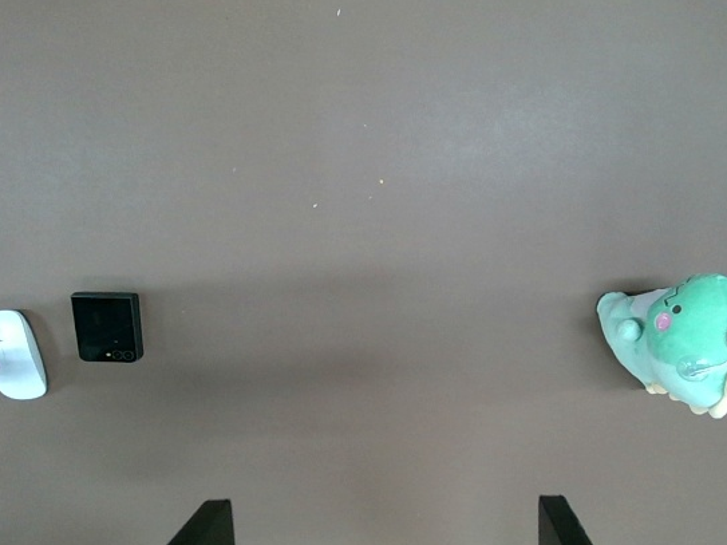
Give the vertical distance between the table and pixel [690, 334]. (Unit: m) Around 0.16 m
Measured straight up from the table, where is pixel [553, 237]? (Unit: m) Around 0.00 m
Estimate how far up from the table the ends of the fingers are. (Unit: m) Around 0.46 m
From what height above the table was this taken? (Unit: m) Around 0.60 m
